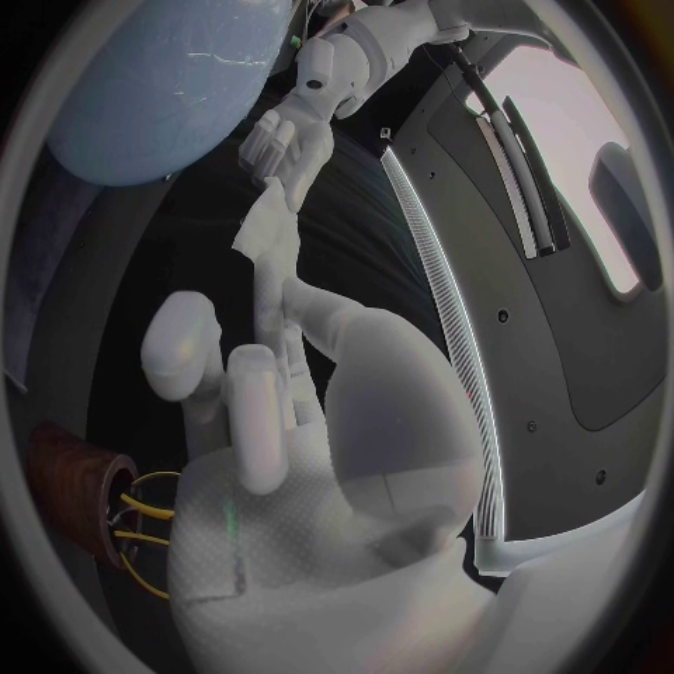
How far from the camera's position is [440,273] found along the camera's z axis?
4.885 feet

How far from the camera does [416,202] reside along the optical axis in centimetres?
174.9

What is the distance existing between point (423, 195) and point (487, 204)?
76.7cm

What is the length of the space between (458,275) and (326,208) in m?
1.14

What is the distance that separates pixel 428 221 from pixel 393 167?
3.229ft

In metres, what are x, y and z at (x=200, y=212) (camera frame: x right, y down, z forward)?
(-0.534, -0.400, 0.591)

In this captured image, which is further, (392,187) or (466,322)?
(392,187)

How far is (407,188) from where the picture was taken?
185.1 cm

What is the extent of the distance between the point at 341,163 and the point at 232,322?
1.62 metres

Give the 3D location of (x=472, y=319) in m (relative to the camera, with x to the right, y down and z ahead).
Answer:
(1.073, -0.101, 1.208)

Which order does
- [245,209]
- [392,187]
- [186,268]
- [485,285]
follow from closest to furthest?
[186,268] → [245,209] → [485,285] → [392,187]

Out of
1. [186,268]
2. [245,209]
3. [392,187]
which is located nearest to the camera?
[186,268]

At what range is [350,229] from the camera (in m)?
1.16

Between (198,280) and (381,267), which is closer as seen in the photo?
(198,280)

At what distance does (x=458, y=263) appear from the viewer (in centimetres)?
133.5

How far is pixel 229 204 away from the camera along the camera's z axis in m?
0.68

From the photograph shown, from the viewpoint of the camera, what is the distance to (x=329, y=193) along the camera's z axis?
1179 mm

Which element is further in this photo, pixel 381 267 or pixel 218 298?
pixel 381 267

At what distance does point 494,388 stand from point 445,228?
117.6 cm

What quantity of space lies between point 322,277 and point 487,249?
4.227 ft

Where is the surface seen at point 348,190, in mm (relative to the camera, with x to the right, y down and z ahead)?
(136, -943, 1351)

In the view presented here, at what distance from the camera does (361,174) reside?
1.63 m

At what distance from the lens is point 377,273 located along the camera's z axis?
116.2 cm
